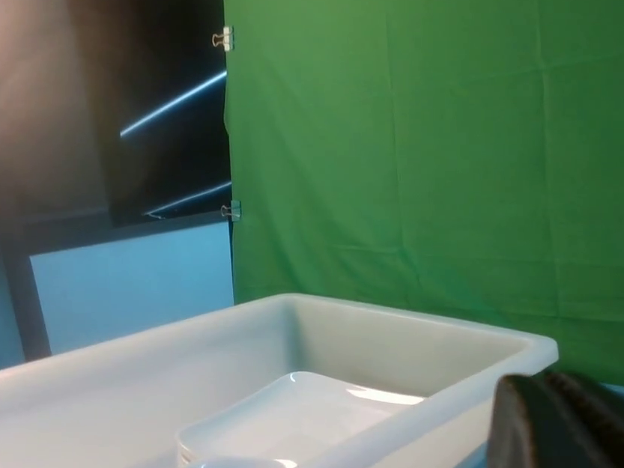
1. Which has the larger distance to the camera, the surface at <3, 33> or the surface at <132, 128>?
the surface at <132, 128>
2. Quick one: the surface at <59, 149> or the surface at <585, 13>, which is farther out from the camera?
the surface at <59, 149>
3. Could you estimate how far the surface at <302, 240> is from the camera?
97 cm
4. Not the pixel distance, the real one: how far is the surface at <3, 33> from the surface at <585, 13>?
91 cm
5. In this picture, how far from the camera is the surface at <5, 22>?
113 cm
